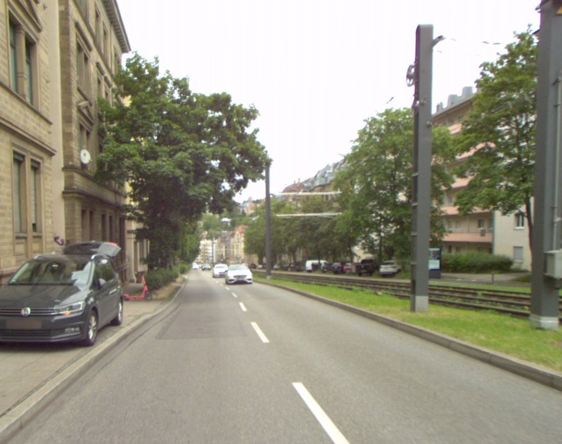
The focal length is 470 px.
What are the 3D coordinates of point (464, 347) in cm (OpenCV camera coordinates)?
(296, 213, 832)

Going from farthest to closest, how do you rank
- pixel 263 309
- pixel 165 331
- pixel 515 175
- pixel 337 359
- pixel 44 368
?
1. pixel 515 175
2. pixel 263 309
3. pixel 165 331
4. pixel 337 359
5. pixel 44 368

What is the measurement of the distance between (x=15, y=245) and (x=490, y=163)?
26043 millimetres

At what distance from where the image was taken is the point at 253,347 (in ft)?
30.8

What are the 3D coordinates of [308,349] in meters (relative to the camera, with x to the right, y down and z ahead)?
(0.44, 2.47, 9.04)

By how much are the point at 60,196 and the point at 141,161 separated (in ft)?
11.2

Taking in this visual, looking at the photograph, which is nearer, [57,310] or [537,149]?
[57,310]

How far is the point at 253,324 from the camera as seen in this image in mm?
12841

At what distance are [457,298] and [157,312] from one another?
38.1 feet

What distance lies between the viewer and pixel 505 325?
11.7 metres

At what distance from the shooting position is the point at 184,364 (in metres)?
7.29

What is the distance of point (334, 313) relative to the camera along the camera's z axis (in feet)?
48.5

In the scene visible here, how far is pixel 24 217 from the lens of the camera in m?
12.0

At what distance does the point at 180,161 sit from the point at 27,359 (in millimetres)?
11965

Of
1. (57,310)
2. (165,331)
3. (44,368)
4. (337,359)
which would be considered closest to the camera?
(44,368)

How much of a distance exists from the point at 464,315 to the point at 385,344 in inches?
199

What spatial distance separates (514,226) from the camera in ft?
143

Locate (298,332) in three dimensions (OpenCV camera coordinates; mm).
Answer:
(297, 2654, 11149)

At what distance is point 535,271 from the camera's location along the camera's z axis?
9.78 meters

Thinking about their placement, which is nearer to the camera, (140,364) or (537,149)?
(140,364)

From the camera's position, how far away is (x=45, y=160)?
13.7 metres

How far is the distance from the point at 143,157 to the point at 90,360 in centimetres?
1282
